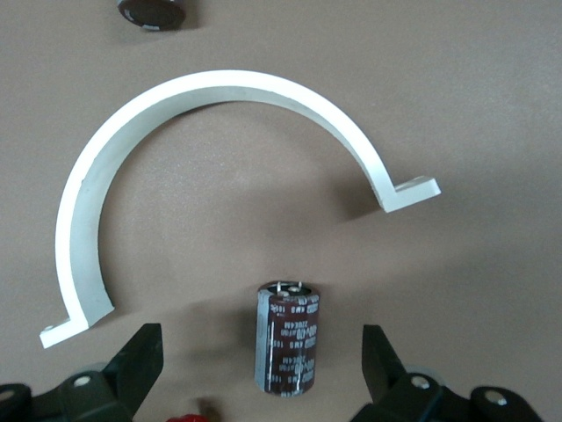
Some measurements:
Toward the white curved clamp, does the electrolytic capacitor need to move up or down in the image?
up
Does steering the gripper right carry it away from the white curved clamp? Yes or no?
yes
Which direction, right or left, takes the gripper farther from the electrolytic capacitor?
left
